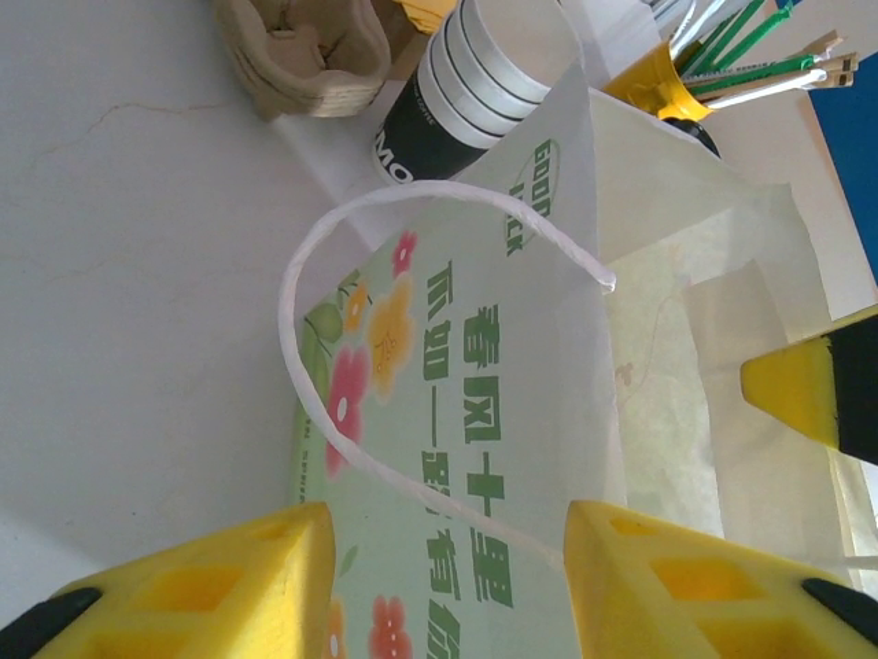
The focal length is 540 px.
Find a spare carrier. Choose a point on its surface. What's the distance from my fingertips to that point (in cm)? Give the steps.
Where the fingertips would meet: at (448, 529), depth: about 9.4 cm
Spare carrier: at (309, 55), depth: about 38.9 cm
Forward = object depth - fingertip depth = 38.9 - 9.4 = 29.5 cm
Right of the fingertips: about -9.6 cm
Down from the fingertips: about -23.3 cm
Straight-line distance = sqrt(forward^2 + right^2 + down^2) = sqrt(29.5^2 + (-9.6)^2 + (-23.3)^2) = 38.8 cm
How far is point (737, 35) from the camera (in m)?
0.575
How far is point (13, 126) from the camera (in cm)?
30.2
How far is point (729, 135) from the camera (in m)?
0.757
